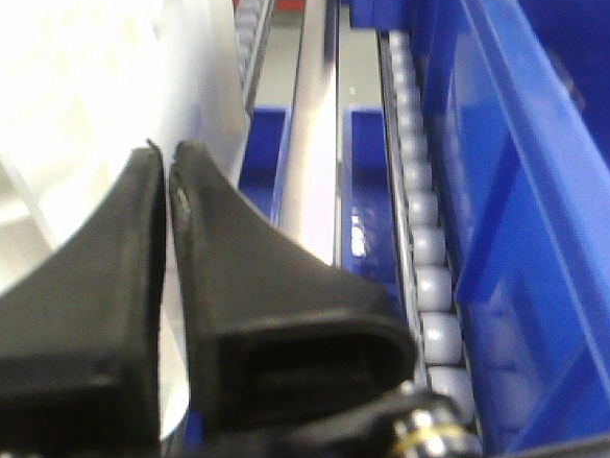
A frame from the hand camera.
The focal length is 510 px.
**Which one is closer up, pixel x=522, y=25 or the blue bin at x=550, y=185?**
blue bin at x=550, y=185

**Checking: how far is pixel x=54, y=3 from my camera right now? Answer in centimetres. Leave out the unit.**
15.8

**Please identify which of pixel x=65, y=243 and pixel x=568, y=40 is nearest the camera.**
pixel x=65, y=243

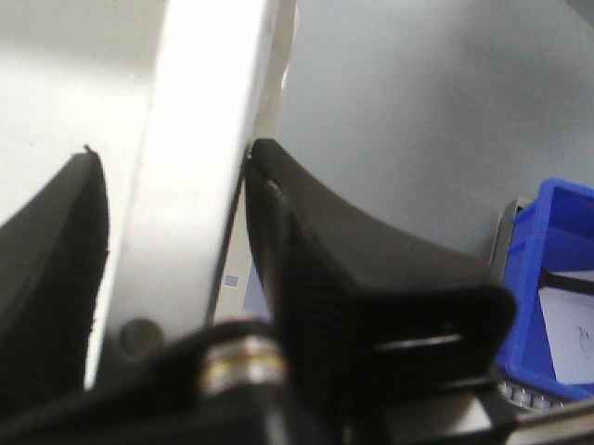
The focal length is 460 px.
**Checking: how far is pixel x=39, y=370 from my camera right now? Answer in centimetres. Leave out the unit.**
7.2

**Please identify which of pixel x=18, y=405 and pixel x=188, y=163 is nearest the camera.**
pixel x=18, y=405

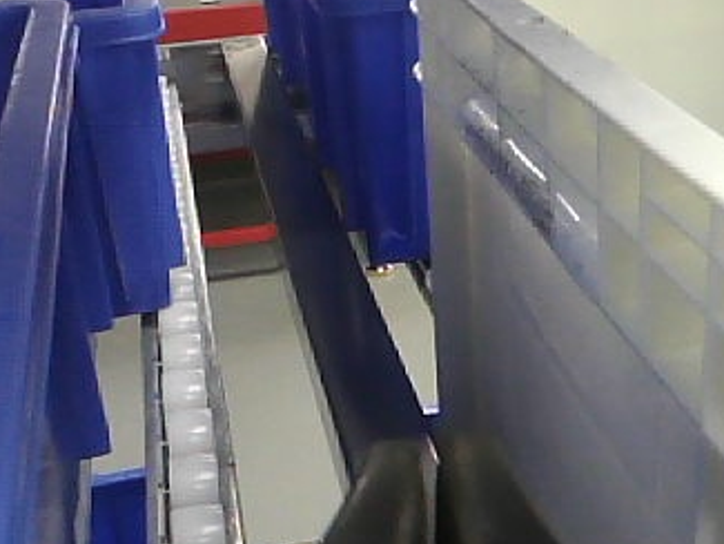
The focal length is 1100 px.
**Checking: how far is pixel x=707, y=455 from my camera right now? Answer in centimetres. Leave out the unit.**
22.2

**Please identify which of pixel x=604, y=137 and the roller track at x=188, y=464 is nearest the camera.**
pixel x=604, y=137

